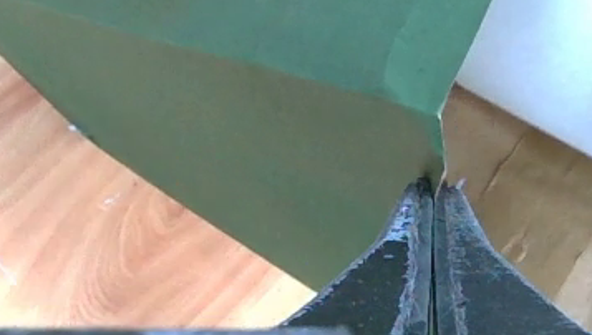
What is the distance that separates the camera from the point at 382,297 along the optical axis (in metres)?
0.088

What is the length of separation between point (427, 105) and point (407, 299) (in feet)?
0.160

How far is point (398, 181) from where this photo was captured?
0.148 m

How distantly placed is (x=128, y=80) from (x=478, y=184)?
0.112 m

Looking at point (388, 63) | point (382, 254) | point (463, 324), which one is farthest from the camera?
point (388, 63)

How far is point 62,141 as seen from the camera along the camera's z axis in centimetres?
37.8

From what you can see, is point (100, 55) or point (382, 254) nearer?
point (382, 254)

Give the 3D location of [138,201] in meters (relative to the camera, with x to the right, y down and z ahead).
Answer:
(-0.076, 0.016, 0.384)

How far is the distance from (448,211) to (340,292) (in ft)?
0.126

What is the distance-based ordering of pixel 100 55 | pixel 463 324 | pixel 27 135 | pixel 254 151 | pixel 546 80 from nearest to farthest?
pixel 463 324 < pixel 546 80 < pixel 254 151 < pixel 100 55 < pixel 27 135

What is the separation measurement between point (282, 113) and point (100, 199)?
0.236m

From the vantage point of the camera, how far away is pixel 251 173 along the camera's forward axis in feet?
0.668

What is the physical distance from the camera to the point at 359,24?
0.467ft

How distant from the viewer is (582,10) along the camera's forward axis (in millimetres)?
153

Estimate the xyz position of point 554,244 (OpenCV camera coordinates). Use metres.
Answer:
(0.077, 0.024, 0.207)

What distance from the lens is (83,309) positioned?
37.4cm

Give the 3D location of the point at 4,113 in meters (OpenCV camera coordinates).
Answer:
(-0.136, -0.027, 0.374)

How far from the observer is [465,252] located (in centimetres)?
10.3

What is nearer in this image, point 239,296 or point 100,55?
point 100,55

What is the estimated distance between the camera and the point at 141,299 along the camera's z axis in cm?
38.0

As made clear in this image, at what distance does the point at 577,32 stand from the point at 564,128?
0.088 ft

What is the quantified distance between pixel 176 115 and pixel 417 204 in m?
0.104

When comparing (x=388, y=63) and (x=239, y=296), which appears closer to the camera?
(x=388, y=63)
